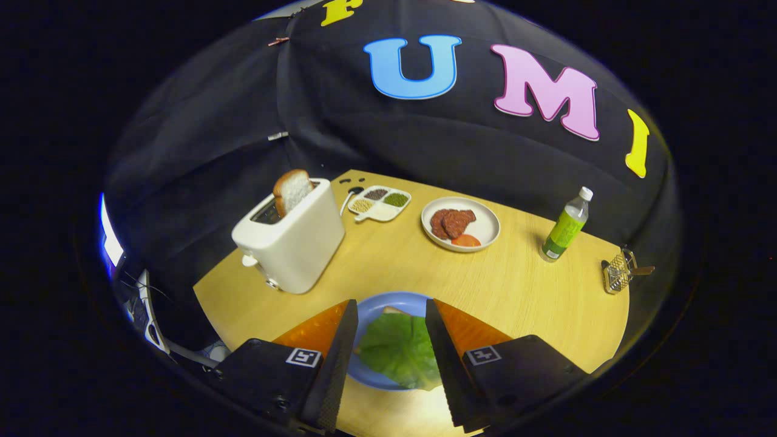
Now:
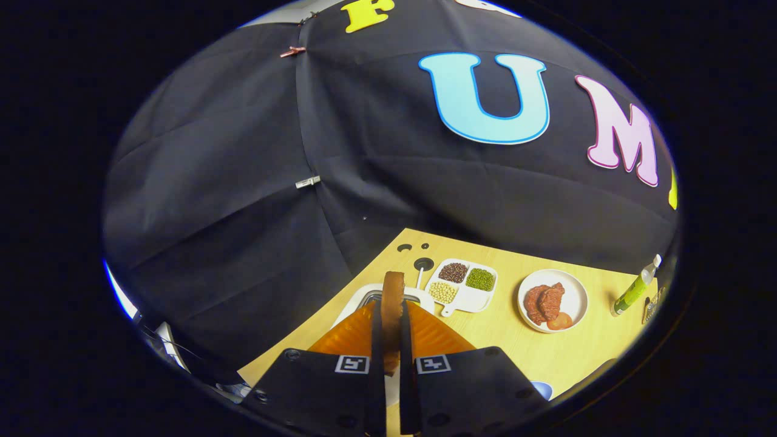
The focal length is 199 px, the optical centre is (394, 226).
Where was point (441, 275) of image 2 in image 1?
[364, 196]
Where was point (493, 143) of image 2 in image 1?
[409, 99]
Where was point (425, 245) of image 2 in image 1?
[361, 179]
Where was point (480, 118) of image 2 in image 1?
[401, 82]
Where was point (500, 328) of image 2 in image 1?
[404, 237]
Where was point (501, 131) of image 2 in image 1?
[416, 90]
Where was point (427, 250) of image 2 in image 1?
[362, 182]
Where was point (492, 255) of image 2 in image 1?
[415, 187]
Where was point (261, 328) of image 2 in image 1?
hidden
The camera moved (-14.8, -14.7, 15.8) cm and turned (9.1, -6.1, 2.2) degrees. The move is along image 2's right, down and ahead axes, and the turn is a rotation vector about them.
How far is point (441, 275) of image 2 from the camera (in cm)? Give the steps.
Same point in image 1: (364, 196)
Lens distortion: too large to triangulate
Depth by eye ~ 48.0 cm
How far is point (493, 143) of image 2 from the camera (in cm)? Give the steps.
Same point in image 1: (409, 99)
Lens distortion: too large to triangulate
Depth by eye ~ 41.6 cm
